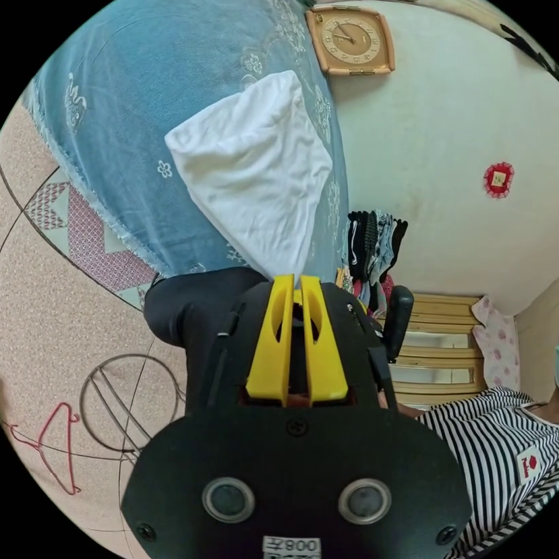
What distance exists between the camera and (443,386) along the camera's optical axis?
1650 millimetres

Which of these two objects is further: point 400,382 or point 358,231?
point 400,382

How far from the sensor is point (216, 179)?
0.742 feet

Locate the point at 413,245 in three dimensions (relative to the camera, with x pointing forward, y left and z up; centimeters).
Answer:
(183.0, -153.6, 41.2)

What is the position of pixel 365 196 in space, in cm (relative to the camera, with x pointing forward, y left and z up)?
(157.0, -79.3, 79.0)

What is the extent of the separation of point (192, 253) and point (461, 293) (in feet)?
11.569

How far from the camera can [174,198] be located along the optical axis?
0.274 metres

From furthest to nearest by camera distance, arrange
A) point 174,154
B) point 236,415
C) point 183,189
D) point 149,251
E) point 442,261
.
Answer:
1. point 442,261
2. point 149,251
3. point 183,189
4. point 174,154
5. point 236,415

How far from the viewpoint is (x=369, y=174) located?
1372 millimetres

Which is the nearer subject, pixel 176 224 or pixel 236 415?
pixel 236 415

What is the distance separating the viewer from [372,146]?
1.159 metres

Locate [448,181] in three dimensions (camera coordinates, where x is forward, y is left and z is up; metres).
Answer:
(1.084, -1.435, 0.868)

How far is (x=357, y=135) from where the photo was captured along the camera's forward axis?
3.714 feet

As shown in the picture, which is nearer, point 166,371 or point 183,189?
point 183,189

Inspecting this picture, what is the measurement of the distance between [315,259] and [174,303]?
529 millimetres

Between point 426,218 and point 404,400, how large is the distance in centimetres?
218.2

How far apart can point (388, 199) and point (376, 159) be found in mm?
429

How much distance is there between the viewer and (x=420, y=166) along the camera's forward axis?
3.660 ft

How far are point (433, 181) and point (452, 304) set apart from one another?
2049 millimetres

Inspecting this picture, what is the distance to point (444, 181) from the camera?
1.101 meters

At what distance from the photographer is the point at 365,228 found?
4.902 feet

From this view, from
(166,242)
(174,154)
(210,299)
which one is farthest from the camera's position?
(166,242)

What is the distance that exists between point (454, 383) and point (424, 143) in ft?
9.301
